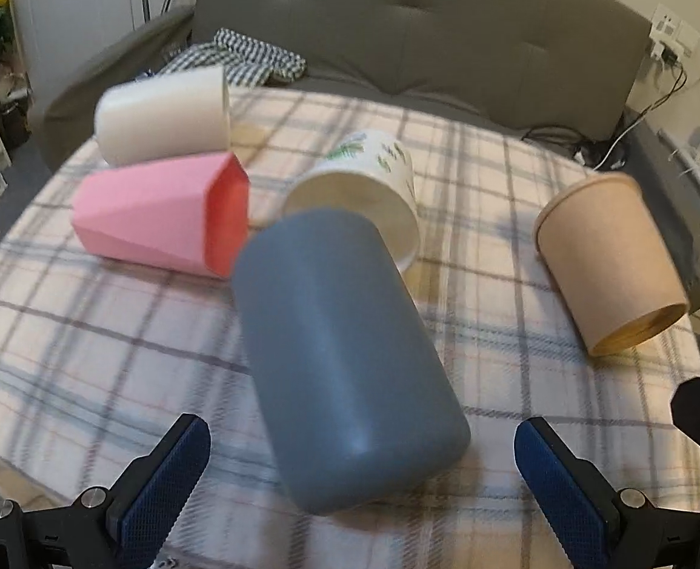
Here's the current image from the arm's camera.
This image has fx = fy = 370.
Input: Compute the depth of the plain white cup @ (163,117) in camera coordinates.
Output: 22.3 centimeters.
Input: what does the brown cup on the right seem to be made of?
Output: paper or cardboard
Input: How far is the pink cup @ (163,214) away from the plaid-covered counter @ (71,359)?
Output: 9.6 centimeters.
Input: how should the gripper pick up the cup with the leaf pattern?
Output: grip it gently around the sides so it doesn't get crushed.
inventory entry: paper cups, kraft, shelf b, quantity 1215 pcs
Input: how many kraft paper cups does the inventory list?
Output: the inventory lists 1215 pcs of kraft paper cups.
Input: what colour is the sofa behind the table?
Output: dark grey
